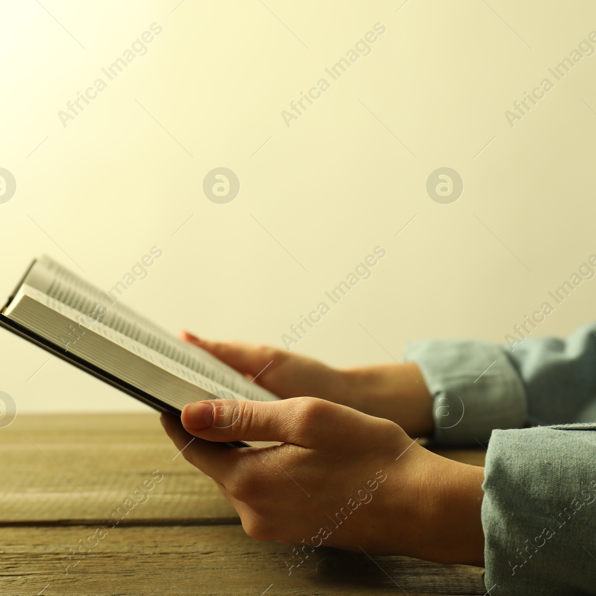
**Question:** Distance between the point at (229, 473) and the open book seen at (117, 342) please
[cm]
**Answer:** about 10.3 cm

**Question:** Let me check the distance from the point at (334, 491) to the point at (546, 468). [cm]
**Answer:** about 11.8 cm

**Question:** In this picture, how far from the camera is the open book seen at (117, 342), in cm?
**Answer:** about 43.0 cm

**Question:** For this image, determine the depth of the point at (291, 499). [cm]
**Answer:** about 43.9 cm

